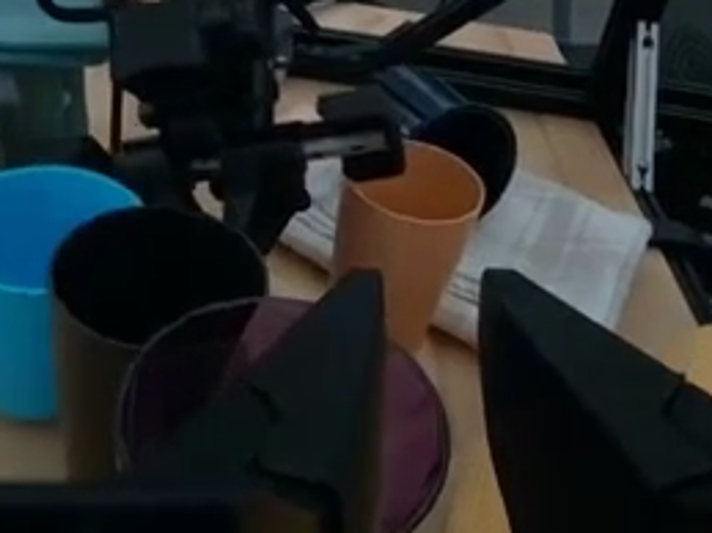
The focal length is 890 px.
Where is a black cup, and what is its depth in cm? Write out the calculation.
Position in the image: (463, 127)
Edge pixels: (398, 66), (509, 181)
Size in the image = sqrt((509 - 398)^2 + (181 - 66)^2) = 160 px
Physical size: about 11.3 cm
Depth = focal length * physical size / size in the image = 890 * 11.3 / 160 = 62.9 cm
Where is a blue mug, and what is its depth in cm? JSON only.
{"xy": [17, 212], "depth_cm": 41.1}
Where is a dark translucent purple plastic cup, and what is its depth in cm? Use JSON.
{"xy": [213, 344], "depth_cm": 27.5}
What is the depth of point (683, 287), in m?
0.674
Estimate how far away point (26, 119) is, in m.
0.517
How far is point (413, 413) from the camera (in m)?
0.262
